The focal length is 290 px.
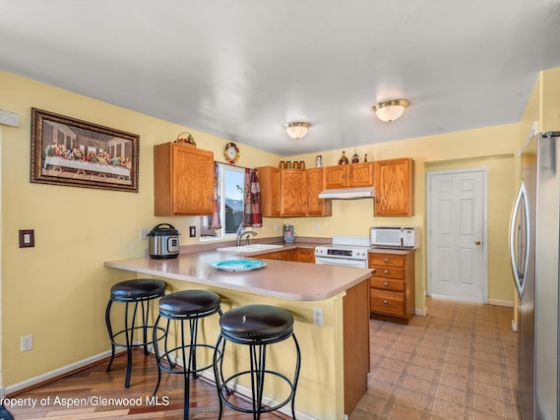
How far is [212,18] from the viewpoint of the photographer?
5.04ft

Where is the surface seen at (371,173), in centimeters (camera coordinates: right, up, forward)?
(128, 51, 409)

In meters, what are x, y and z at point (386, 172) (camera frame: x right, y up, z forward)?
(1.44, 0.51, 3.97)

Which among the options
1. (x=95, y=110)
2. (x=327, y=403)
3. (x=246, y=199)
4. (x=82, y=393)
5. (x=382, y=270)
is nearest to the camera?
(x=327, y=403)

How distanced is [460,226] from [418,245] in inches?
39.2

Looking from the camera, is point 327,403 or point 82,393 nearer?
point 327,403

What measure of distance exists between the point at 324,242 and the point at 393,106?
8.50 ft

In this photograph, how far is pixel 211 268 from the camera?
2288 mm

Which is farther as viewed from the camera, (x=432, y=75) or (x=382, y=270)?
(x=382, y=270)

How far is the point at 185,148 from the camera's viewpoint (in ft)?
9.89

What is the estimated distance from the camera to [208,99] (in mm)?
2606

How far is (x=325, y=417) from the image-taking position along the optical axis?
1779 mm

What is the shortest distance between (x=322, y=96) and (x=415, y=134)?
1.87 meters

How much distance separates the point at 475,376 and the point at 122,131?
379 centimetres

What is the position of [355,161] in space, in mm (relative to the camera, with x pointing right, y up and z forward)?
(1110, 711, 4292)

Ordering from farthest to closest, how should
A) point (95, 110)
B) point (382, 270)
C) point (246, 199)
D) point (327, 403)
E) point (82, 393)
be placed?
1. point (246, 199)
2. point (382, 270)
3. point (95, 110)
4. point (82, 393)
5. point (327, 403)

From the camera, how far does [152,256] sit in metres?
2.78

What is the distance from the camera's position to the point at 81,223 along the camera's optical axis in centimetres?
244

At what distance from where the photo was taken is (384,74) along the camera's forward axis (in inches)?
85.9

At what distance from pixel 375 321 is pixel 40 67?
163 inches

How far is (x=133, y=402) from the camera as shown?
1993 millimetres

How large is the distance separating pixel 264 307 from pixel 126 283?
1.29 metres

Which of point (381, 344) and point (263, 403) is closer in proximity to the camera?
point (263, 403)
